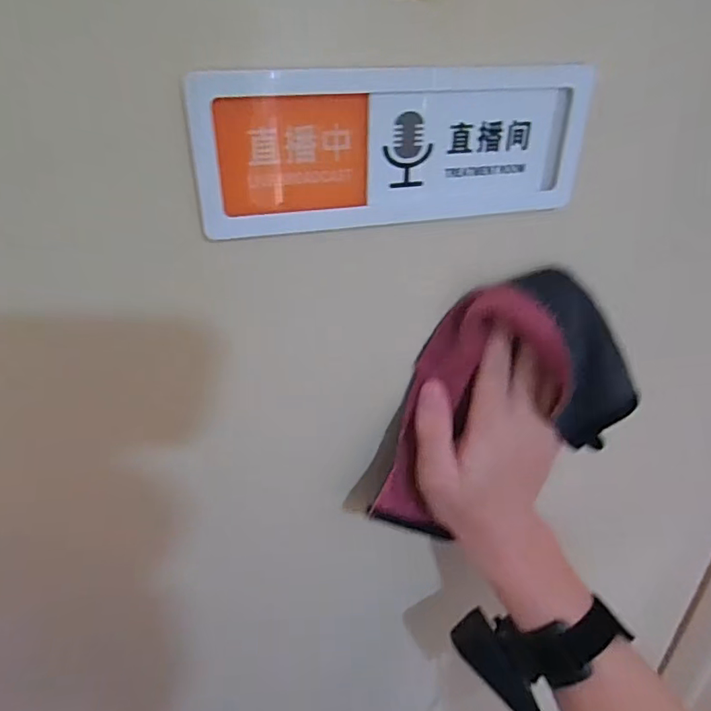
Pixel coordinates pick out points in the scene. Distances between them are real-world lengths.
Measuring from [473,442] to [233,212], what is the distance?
0.199m

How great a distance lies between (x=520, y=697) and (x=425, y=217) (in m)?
0.328

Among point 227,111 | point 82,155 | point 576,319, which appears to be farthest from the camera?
point 82,155

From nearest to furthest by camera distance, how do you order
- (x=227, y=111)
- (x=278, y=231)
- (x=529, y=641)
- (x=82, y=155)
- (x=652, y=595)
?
1. (x=227, y=111)
2. (x=278, y=231)
3. (x=529, y=641)
4. (x=82, y=155)
5. (x=652, y=595)

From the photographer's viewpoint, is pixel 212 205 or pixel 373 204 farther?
pixel 373 204

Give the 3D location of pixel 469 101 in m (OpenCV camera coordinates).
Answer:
(0.055, -0.122, 0.251)

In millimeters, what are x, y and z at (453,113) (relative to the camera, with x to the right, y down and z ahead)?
(47, -117, 251)

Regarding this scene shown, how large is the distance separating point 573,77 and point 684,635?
0.658 m

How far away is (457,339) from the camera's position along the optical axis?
12.19 inches

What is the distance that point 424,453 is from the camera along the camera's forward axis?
329mm

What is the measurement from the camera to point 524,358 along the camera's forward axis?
1.060 ft

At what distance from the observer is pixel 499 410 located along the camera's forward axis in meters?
0.327

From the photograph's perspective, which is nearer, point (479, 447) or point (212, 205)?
point (212, 205)

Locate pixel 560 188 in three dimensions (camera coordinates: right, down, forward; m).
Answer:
(0.112, -0.092, 0.287)

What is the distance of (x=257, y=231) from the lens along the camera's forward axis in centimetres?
25.1

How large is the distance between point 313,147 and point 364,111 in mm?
28

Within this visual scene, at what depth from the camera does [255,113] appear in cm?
22.5

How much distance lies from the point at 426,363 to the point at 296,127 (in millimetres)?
154

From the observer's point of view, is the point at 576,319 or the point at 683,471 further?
the point at 683,471

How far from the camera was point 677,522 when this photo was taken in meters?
0.588

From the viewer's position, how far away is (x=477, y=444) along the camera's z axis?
32.9cm

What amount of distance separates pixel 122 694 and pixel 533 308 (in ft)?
1.898

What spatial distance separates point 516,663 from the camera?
0.357m
